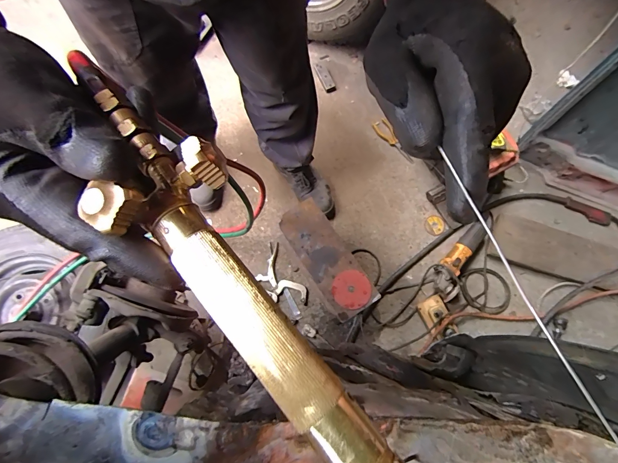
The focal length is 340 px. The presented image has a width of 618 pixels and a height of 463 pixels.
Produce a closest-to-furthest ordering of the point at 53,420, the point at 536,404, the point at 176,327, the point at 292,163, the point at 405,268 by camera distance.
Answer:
1. the point at 53,420
2. the point at 536,404
3. the point at 176,327
4. the point at 292,163
5. the point at 405,268

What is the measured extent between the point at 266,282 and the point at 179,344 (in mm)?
440

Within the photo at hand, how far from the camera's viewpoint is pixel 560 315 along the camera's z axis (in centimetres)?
112.7

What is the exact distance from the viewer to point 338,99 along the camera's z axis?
1272 mm

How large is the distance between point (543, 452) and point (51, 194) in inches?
11.69

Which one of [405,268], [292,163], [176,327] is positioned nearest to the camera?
[176,327]

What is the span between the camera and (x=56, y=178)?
16.7 cm

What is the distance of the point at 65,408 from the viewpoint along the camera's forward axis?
131 millimetres

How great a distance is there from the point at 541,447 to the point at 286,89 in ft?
2.273

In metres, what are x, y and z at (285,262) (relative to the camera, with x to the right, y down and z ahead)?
(-0.078, 0.103, 1.137)

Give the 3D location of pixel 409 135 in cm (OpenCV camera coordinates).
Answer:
(5.6, -5.3, 18.7)

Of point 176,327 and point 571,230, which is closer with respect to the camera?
point 176,327

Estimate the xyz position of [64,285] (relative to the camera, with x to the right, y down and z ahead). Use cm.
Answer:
(-75.4, 16.7, 104.2)

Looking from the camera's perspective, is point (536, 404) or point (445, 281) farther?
point (445, 281)

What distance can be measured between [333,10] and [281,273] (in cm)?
88.9

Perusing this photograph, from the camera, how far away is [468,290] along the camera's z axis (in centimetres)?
112.9

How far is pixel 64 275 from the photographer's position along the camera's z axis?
1038 mm

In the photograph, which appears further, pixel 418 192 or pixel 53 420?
pixel 418 192

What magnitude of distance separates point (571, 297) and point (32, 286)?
1711mm

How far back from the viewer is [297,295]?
3.656 ft

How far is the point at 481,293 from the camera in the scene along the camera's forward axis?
1.128 m

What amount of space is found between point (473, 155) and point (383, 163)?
1.088 metres

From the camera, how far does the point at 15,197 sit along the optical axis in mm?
155
